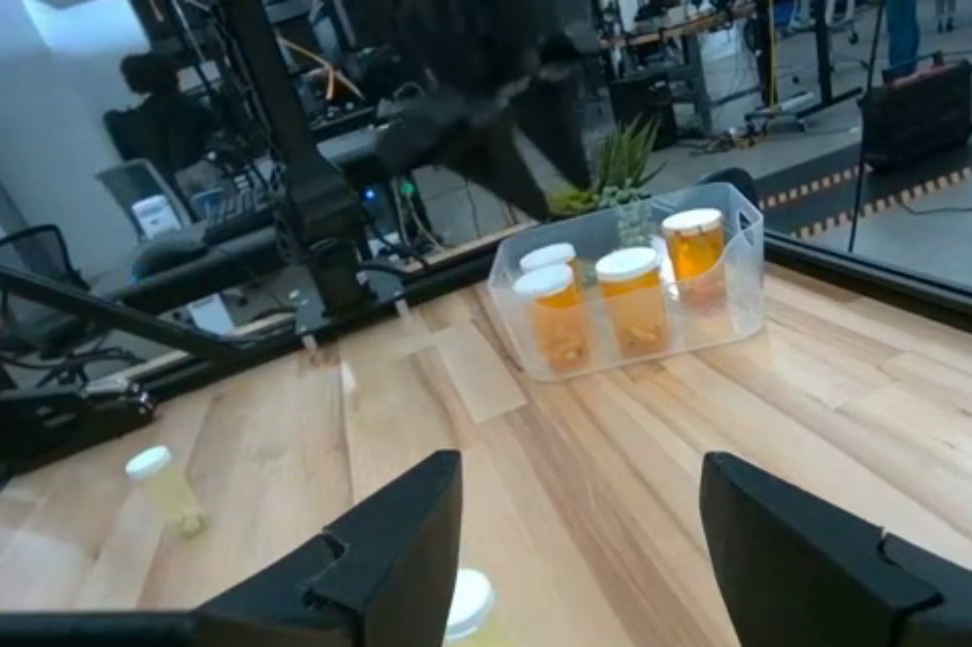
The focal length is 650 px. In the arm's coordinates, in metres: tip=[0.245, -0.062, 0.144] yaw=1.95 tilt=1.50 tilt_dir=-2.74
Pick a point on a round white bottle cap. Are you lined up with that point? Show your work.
Round white bottle cap: at (558, 253)
Spot straight below the gripper: below the image
Gap right in the image: about -0.009 m
Gap up in the image: about 0.425 m
Image right, in the arm's axes = (cos(yaw), sin(yaw)) = (cos(1.95), sin(1.95)) = (-0.370, 0.929)
Image up, in the arm's axes = (-sin(yaw), cos(yaw)) = (-0.929, -0.370)
Move = gap right * image right + gap up * image up = -0.009 * (-0.370, 0.929) + 0.425 * (-0.929, -0.370) = (-0.391, -0.166) m
Target = tip + move = (0.245, -0.062) + (-0.391, -0.166) = (-0.146, -0.228) m
Distance to move = sqrt((-0.391)^2 + (-0.166)^2) = 0.425 m
Lined up (within 0.02 m)? 0.425 >= 0.02, so no
